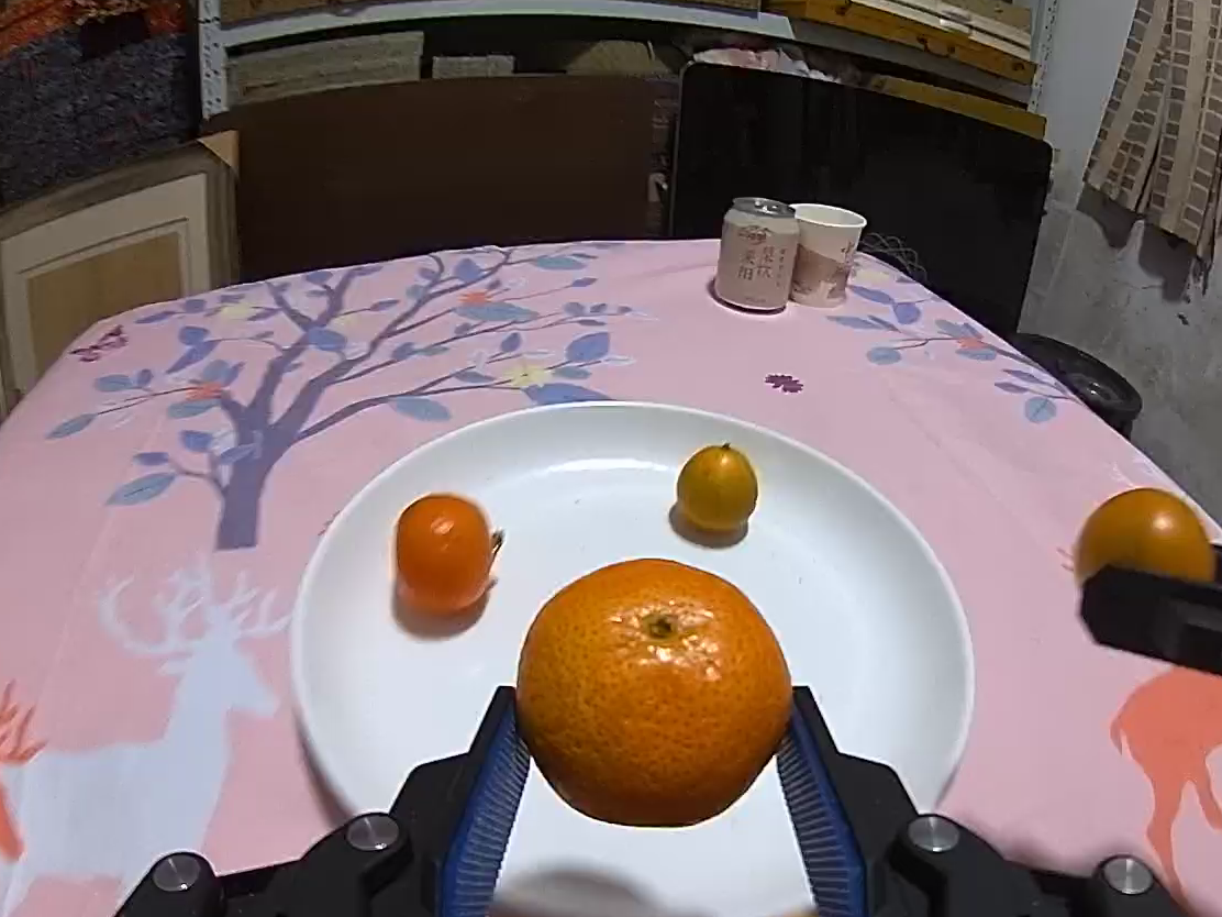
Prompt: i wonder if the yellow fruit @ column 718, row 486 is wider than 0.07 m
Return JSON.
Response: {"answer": false}

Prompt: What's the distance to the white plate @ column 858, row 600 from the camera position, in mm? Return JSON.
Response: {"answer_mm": 288}

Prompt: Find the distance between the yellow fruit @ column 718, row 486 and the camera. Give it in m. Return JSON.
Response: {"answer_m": 0.297}

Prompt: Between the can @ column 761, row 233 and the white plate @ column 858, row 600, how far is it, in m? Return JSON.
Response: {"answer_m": 0.352}

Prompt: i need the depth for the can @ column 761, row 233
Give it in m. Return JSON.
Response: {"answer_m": 0.508}

